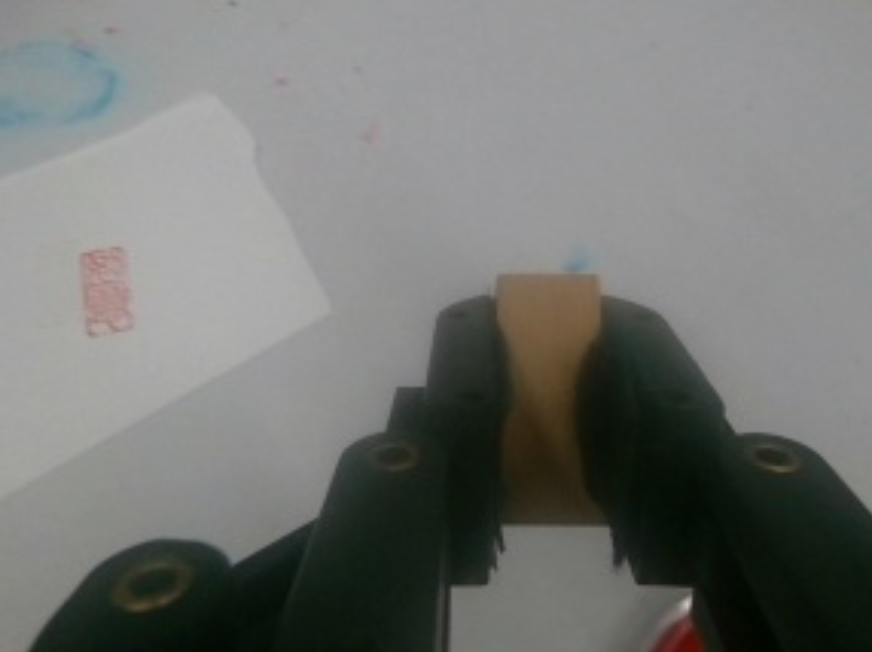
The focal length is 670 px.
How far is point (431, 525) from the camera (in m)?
0.06
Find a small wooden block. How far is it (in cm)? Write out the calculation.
Position in the image: (547, 303)
Opposite edges: (548, 275), (551, 521)
Size in the image = √((551 - 548)² + (521 - 275)²) = 246 px
Physical size ≈ 3.6 cm
Depth = focal length · physical size / size in the image = 670 · 3.6 / 246 = 9.8 cm
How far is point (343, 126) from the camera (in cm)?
25.7
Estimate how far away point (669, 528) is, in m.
0.08
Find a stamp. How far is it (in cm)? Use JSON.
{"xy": [108, 284], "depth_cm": 21.1}
